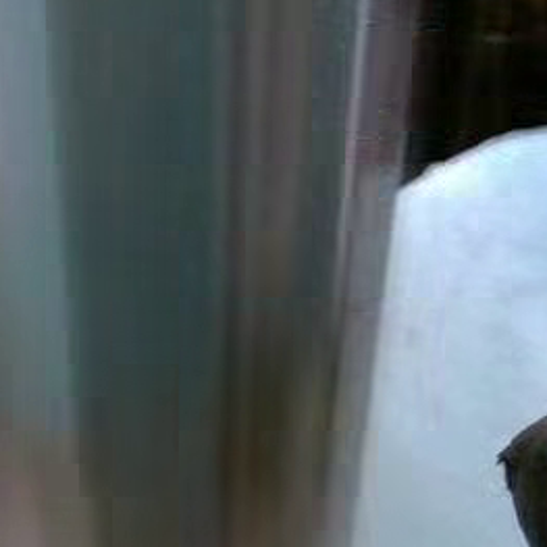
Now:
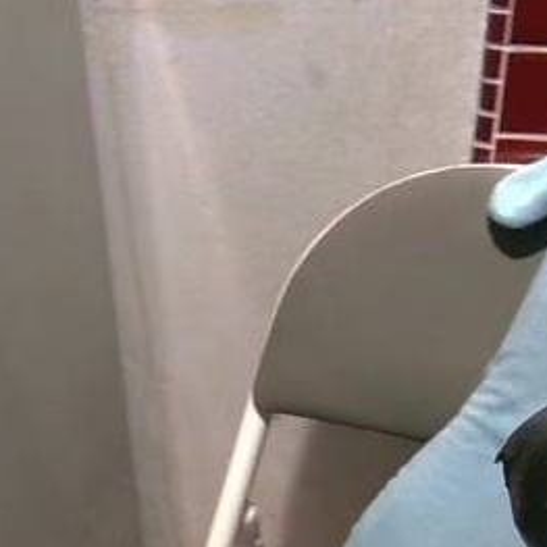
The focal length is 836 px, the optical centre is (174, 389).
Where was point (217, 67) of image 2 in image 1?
hidden
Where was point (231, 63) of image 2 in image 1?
hidden
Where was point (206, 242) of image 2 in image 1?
hidden
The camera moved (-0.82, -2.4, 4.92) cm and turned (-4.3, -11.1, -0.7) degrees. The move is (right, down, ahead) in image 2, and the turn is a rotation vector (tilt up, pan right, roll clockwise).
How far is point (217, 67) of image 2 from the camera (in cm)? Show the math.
In image 1: hidden, so can't triangulate
Depth by eye ~ 68.0 cm
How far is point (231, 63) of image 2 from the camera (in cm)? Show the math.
In image 1: hidden, so can't triangulate
Depth by eye ~ 67.2 cm
